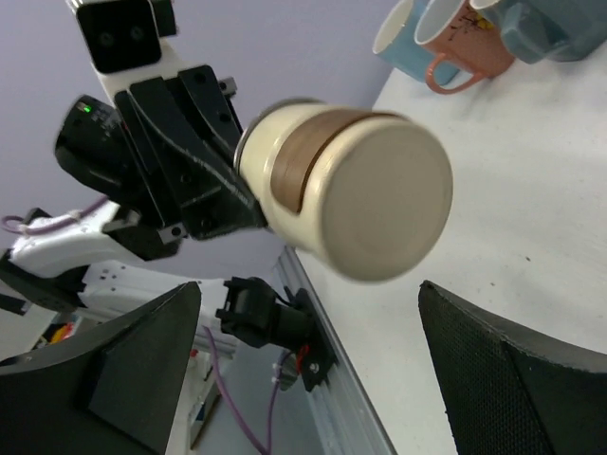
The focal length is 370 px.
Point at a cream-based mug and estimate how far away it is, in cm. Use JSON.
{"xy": [351, 184], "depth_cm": 12.1}
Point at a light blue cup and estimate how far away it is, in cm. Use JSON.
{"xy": [395, 45], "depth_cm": 48.4}
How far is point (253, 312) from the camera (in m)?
0.529
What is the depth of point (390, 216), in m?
0.131
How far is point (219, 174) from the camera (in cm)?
17.7
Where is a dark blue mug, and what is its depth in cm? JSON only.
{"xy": [561, 30], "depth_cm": 32.0}
